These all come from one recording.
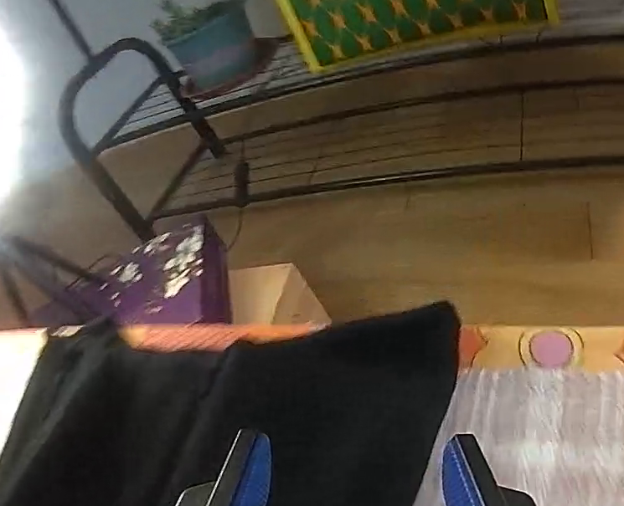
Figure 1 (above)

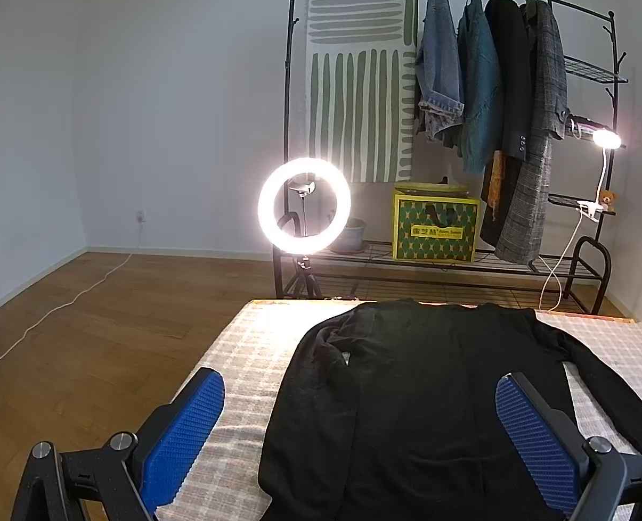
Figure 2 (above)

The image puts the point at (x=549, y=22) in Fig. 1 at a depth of 21.0 in.
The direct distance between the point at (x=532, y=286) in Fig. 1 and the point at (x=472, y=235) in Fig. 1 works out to 4.7 in.
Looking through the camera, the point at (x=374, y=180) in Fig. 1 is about 31.9 in away.
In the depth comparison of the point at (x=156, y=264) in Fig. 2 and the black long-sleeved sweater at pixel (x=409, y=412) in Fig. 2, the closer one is the black long-sleeved sweater at pixel (x=409, y=412) in Fig. 2.
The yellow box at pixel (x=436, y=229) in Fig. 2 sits 49.0 in from the camera.
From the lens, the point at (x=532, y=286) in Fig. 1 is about 24.1 in away.
